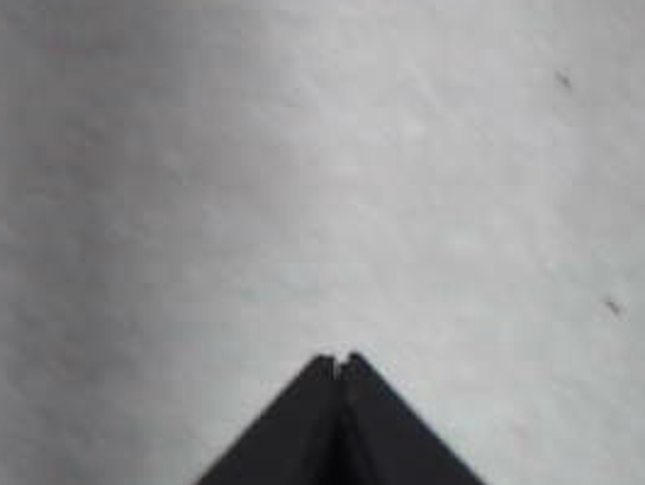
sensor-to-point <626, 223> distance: 345 millimeters
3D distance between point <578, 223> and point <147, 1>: 147 millimeters
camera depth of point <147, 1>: 317 millimeters
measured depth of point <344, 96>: 328 millimeters
